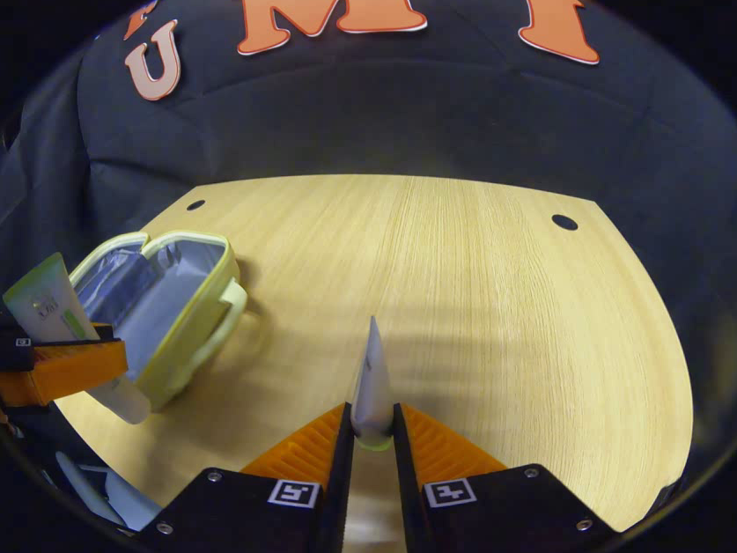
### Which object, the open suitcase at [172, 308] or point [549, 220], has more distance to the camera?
point [549, 220]

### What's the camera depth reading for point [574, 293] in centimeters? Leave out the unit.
31.3

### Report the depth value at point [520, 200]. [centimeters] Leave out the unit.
50.5

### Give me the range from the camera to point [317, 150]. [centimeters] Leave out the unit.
57.7

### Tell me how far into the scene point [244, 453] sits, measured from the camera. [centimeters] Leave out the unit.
20.2

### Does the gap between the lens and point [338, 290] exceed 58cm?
no

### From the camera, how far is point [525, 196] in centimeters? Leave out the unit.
51.5

